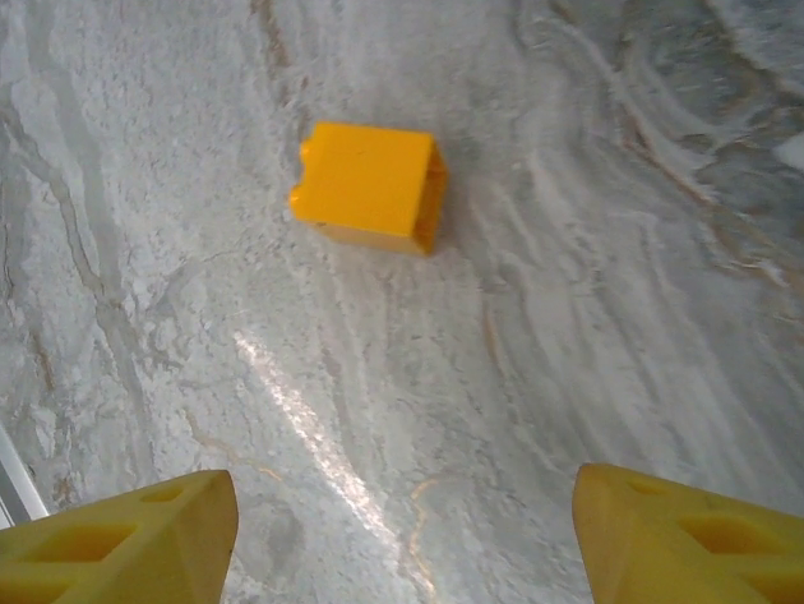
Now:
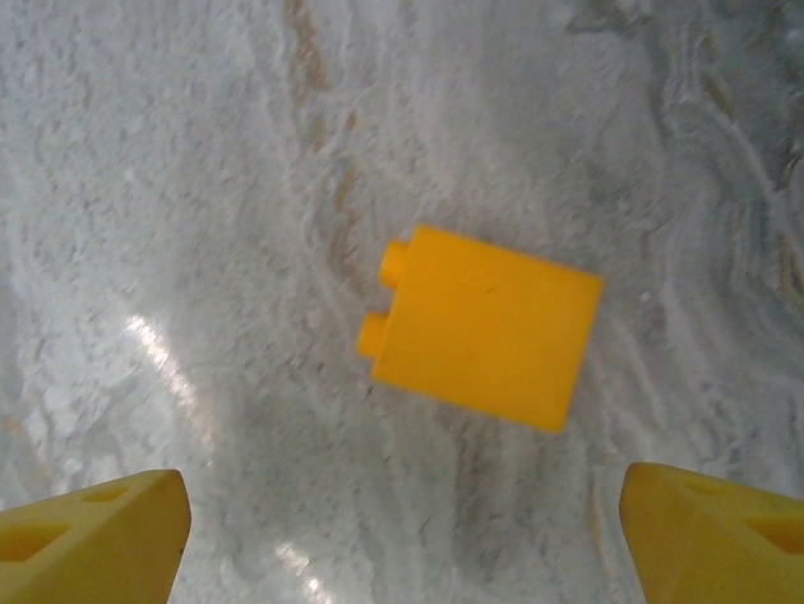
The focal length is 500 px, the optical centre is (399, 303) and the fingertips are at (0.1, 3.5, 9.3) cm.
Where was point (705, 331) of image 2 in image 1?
[565, 184]
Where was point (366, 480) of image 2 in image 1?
[326, 319]
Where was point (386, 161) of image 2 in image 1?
[328, 104]
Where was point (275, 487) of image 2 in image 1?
[267, 329]
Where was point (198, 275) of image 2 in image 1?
[216, 197]
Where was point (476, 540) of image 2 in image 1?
[403, 356]
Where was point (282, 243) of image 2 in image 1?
[266, 169]
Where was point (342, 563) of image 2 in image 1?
[313, 378]
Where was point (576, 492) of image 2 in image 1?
[474, 315]
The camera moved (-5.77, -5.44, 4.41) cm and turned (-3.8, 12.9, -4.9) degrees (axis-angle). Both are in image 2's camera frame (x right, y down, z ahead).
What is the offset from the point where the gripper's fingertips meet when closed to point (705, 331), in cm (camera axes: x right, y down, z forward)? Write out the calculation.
Match in image 1: (565, 184)
Lens distortion: small
With the camera's turn undone = (565, 184) rotated by (3.8, -12.9, 4.9) degrees = (459, 165)
Disparity in x = 459 - 705 = -246 px
Pixels from centre = 459 - 399 = 60 px
Depth = (focal length * move right - pixels from centre * move ahead) / disparity = (500 * (-5.77) - 60 * 4.41) / (-246) = (-2885 - 264.6) / (-246) = -3149.6 / (-246) = 12.8 cm
Right of the camera = (x - centre x) * depth / focal length = (705 - 399) * 12.8 / 500 = 7.8 cm
Down from the camera = (y - centre y) * depth / focal length = (331 - 303) * 12.8 / 500 = 0.7 cm
From the fingertips = (right, down, depth) - fingertips = (7.8, 0.7, 12.8) - (0.1, 3.5, 9.3) = (7.7, -2.8, 3.5) cm
Between the fingers? no
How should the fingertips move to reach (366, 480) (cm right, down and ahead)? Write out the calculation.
Match in image 1: (326, 319)
Lens distortion: small
With the camera's turn undone = (326, 319) rotated by (3.8, -12.9, 4.9) degrees = (205, 274)
Disparity in y = 274 - 480 = -206 px
Pixels from centre = 274 - 303 = -29 px
Depth = (focal length * move down - pixels from centre * move ahead) / disparity = (500 * (-5.44) - (-29) * 4.41) / (-206) = (-2720 - (-127.89)) / (-206) = -2592.11 / (-206) = 12.6 cm
Right of the camera = (x - centre x) * depth / focal length = (366 - 399) * 12.6 / 500 = -0.8 cm
Down from the camera = (y - centre y) * depth / focal length = (480 - 303) * 12.6 / 500 = 4.5 cm
From the fingertips = (right, down, depth) - fingertips = (-0.8, 4.5, 12.6) - (0.1, 3.5, 9.3) = (-0.9, 1.0, 3.3) cm
Between the fingers? no
